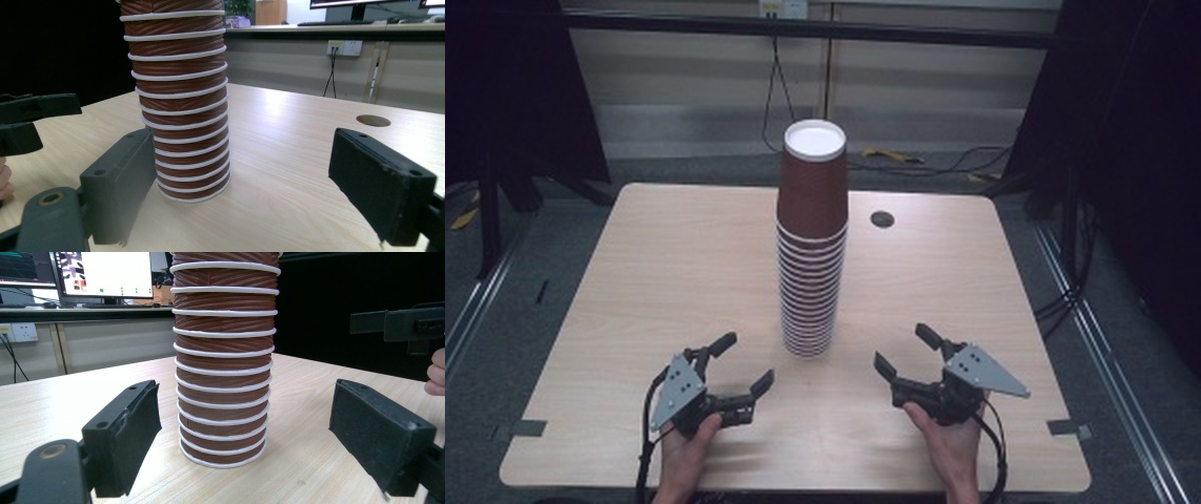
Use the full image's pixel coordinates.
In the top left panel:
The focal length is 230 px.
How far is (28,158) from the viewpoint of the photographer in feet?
1.088

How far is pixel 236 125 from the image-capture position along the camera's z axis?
1.296 ft

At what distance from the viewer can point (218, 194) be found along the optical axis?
241mm

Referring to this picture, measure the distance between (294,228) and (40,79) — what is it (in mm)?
1269

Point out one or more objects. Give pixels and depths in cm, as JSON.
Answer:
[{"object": "wall socket", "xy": [345, 47], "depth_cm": 125.6}]

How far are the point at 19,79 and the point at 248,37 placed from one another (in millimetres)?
1306

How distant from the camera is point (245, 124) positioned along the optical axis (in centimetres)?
39.6

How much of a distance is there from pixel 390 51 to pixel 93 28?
1491mm

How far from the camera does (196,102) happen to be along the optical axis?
19.2 centimetres

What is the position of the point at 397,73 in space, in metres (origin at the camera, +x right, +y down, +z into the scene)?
(0.909, -0.273, 1.175)

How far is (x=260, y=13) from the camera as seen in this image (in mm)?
4333

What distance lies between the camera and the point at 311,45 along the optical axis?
1382mm

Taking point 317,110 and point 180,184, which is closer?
point 180,184

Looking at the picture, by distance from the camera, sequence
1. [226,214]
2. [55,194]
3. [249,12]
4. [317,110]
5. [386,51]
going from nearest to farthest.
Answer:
[55,194] → [226,214] → [317,110] → [386,51] → [249,12]

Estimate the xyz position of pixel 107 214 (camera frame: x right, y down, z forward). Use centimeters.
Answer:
(-3.4, 2.6, 6.7)

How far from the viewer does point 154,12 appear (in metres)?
0.159

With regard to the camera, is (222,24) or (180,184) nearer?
(222,24)

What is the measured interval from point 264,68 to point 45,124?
55.44 inches
